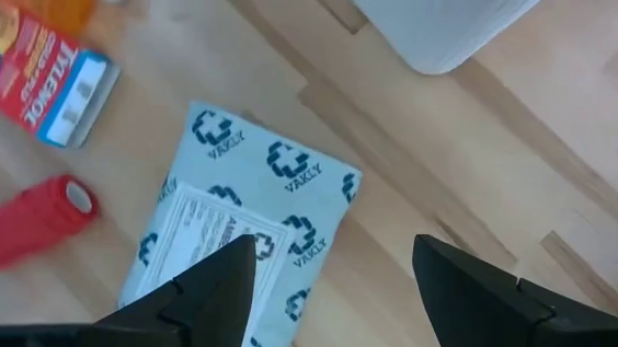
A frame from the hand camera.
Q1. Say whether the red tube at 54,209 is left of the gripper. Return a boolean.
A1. true

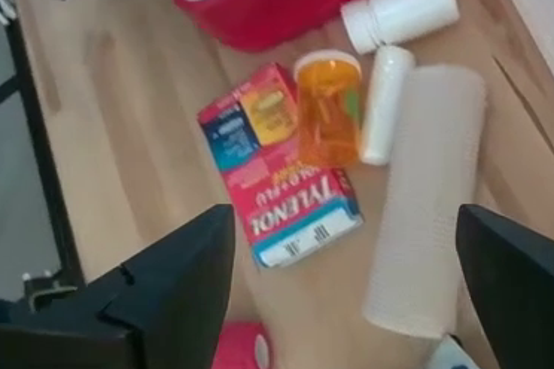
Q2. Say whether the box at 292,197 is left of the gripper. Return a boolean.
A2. true

